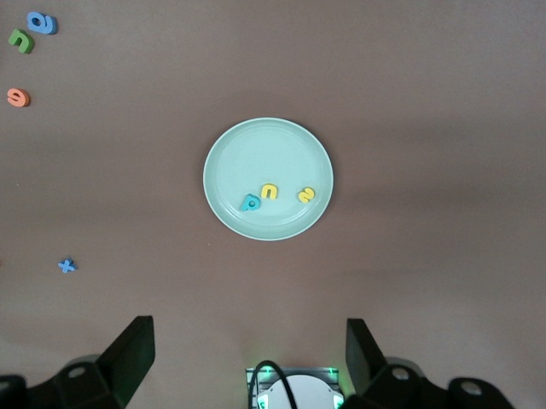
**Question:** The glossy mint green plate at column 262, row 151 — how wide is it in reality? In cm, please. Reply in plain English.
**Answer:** In reality, the glossy mint green plate at column 262, row 151 is 19.6 centimeters wide.

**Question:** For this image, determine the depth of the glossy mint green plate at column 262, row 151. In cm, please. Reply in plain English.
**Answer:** The glossy mint green plate at column 262, row 151 is at a depth of 50.5 centimeters.

